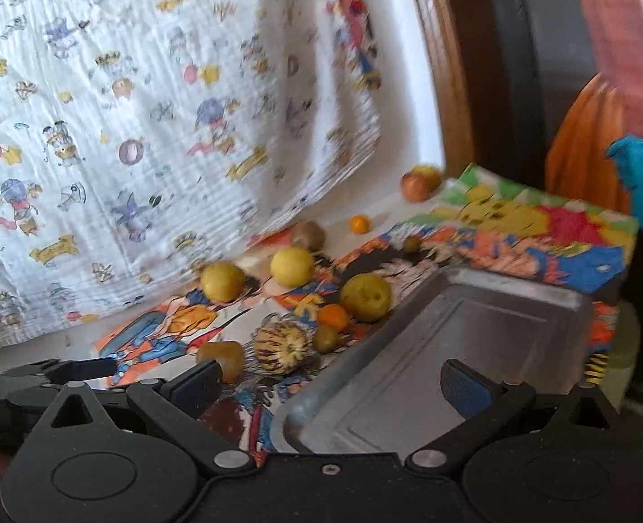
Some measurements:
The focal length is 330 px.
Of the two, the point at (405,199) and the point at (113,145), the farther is the point at (405,199).
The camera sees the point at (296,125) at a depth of 0.527 m.
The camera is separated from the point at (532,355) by 0.252 m.
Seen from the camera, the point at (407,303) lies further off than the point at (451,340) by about 0.053 m.
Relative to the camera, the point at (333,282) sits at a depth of 0.445 m.
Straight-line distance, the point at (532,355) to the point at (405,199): 0.466 m.
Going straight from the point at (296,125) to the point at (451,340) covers 0.411 m.
